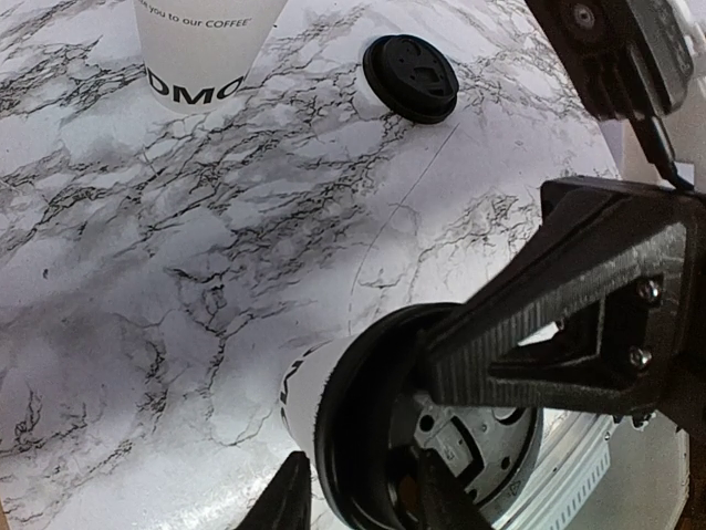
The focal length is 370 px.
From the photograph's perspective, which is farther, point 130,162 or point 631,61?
point 130,162

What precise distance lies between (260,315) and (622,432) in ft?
1.492

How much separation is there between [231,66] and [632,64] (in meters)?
0.175

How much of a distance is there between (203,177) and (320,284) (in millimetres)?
94

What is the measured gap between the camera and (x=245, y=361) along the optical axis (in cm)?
19.3

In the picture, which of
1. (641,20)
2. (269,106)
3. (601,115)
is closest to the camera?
(641,20)

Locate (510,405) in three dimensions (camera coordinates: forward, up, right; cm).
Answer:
(9.0, -3.8, 4.2)

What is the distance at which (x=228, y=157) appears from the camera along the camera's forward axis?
0.691 feet

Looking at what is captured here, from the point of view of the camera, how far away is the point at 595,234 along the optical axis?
8.3cm

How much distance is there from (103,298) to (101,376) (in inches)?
1.62

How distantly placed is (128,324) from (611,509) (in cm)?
55.0

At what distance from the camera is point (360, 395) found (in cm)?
9.9

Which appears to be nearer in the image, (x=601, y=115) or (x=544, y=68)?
(x=601, y=115)

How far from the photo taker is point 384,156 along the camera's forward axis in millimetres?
260

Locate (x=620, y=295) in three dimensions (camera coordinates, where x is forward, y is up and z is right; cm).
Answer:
(8.7, -0.8, 7.6)

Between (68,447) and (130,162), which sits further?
(130,162)

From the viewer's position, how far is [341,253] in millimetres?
231

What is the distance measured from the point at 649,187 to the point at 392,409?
0.106m

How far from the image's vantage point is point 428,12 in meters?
0.327

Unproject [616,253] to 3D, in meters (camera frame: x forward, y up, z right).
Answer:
(0.074, 0.003, 0.063)

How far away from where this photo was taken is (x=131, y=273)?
6.89 inches

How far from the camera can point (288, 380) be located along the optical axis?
0.611 feet

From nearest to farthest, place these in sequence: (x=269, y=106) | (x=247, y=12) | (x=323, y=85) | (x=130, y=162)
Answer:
(x=247, y=12) → (x=130, y=162) → (x=269, y=106) → (x=323, y=85)
